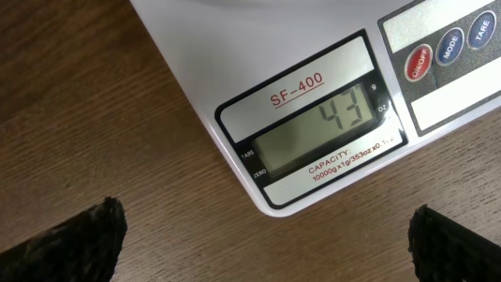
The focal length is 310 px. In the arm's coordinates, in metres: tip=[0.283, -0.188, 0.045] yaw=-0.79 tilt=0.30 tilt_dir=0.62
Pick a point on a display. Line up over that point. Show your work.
Display: at (335, 118)
Spot straight below the gripper: (266, 177)
Offset right in the picture ~ 0.029 m
Offset up in the picture ~ 0.026 m
Picture right, in the arm's axes = (cos(yaw), sin(yaw)) = (cos(-0.79), sin(-0.79)) = (0.704, -0.710)
Picture up, in the arm's axes = (-sin(yaw), cos(yaw)) = (0.710, 0.704)
Move = offset right * picture right + offset up * picture up = 0.029 * (0.704, -0.710) + 0.026 * (0.710, 0.704) = (0.039, -0.002) m
New position = tip + move = (0.283, -0.188) + (0.039, -0.002) = (0.322, -0.190) m
Distance to move = sqrt(0.039**2 + (-0.002)**2) = 0.039 m
Lined up before the move (within 0.02 m)? 0.039 >= 0.02, so no
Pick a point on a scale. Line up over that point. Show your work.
Scale: at (342, 48)
Spot straight below the gripper: (266, 177)
Offset right in the picture ~ 0.029 m
Offset up in the picture ~ 0.055 m
Picture right, in the arm's axes = (cos(yaw), sin(yaw)) = (cos(-0.79), sin(-0.79)) = (0.704, -0.710)
Picture up, in the arm's axes = (-sin(yaw), cos(yaw)) = (0.710, 0.704)
Move = offset right * picture right + offset up * picture up = 0.029 * (0.704, -0.710) + 0.055 * (0.710, 0.704) = (0.059, 0.018) m
New position = tip + move = (0.283, -0.188) + (0.059, 0.018) = (0.342, -0.170) m
Distance to move = sqrt(0.059**2 + 0.018**2) = 0.062 m
Lined up before the move (within 0.02 m)? 0.062 >= 0.02, so no
